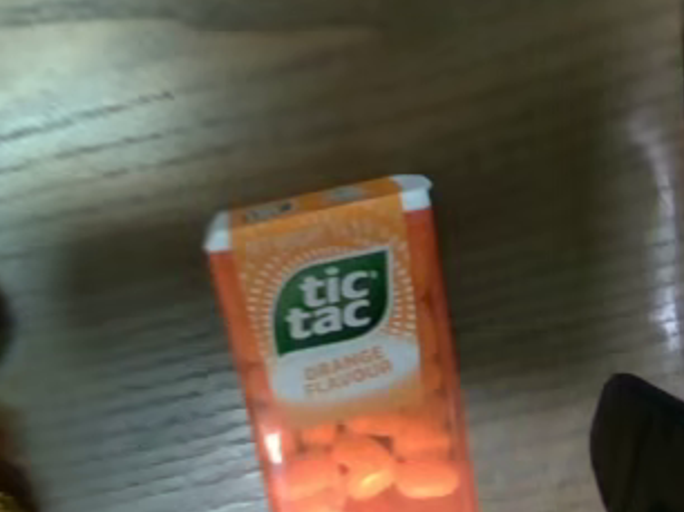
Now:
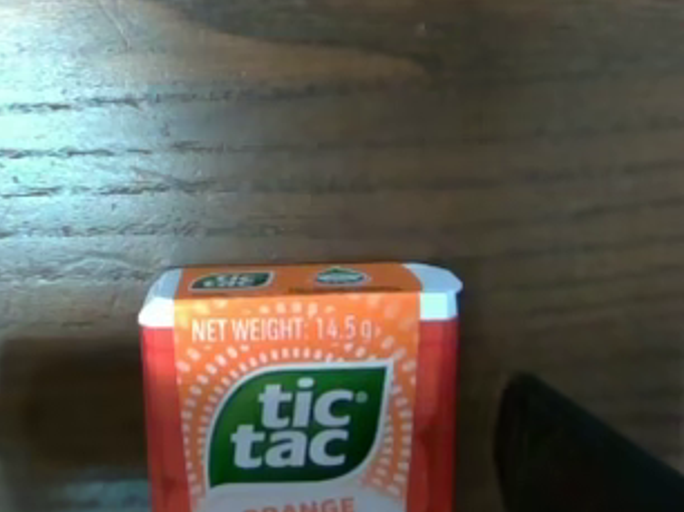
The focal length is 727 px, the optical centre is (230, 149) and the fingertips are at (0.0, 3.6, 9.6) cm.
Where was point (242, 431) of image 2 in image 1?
[293, 313]
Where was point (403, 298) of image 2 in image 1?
[389, 199]
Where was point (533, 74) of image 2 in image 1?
[458, 22]
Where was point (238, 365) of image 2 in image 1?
[282, 268]
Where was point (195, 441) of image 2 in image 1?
[262, 326]
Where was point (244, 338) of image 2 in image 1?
[283, 248]
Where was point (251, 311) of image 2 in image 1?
[284, 228]
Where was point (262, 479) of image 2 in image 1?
[314, 344]
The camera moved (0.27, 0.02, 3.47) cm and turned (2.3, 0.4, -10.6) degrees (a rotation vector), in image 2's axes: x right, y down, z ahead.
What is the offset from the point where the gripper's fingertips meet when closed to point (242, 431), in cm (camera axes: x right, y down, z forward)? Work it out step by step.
In image 1: (293, 313)
Lens distortion: small
Without the rotation = (293, 313) rotated by (-2.3, -0.4, 10.6) degrees = (254, 352)
Shift in y = 352 − 431 = -79 px
Pixels from centre = 352 − 149 = 203 px
Depth = (focal length × move down − pixels from centre × move ahead) ÷ shift = (727 × 0.02 − 203 × 3.47) ÷ (-79) = (14.54 − 704.41) ÷ (-79) = -689.87 ÷ (-79) = 8.7 cm
Right of the camera = (x − centre x) × depth ÷ focal length = (242 − 230) × 8.7 ÷ 727 = 0.1 cm
Down from the camera = (y − centre y) × depth ÷ focal length = (431 − 149) × 8.7 ÷ 727 = 3.4 cm
From the fingertips = (right, down, depth) − fingertips = (0.1, 3.4, 8.7) − (0.0, 3.6, 9.6) = (0.1, -0.2, -0.9) cm
Between the fingers? yes
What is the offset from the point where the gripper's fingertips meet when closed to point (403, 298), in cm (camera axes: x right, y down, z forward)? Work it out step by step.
In image 1: (389, 199)
Lens distortion: small
Without the rotation = (389, 199) rotated by (-2.3, -0.4, 10.6) degrees = (370, 256)
Shift in y = 256 − 298 = -42 px
Pixels from centre = 256 − 149 = 107 px
Depth = (focal length × move down − pixels from centre × move ahead) ÷ shift = (727 × 0.02 − 107 × 3.47) ÷ (-42) = (14.54 − 371.29) ÷ (-42) = -356.75 ÷ (-42) = 8.5 cm
Right of the camera = (x − centre x) × depth ÷ focal length = (403 − 230) × 8.5 ÷ 727 = 2.0 cm
Down from the camera = (y − centre y) × depth ÷ focal length = (298 − 149) × 8.5 ÷ 727 = 1.7 cm
From the fingertips = (right, down, depth) − fingertips = (2.0, 1.7, 8.5) − (0.0, 3.6, 9.6) = (2.0, -1.9, -1.1) cm
Between the fingers? no
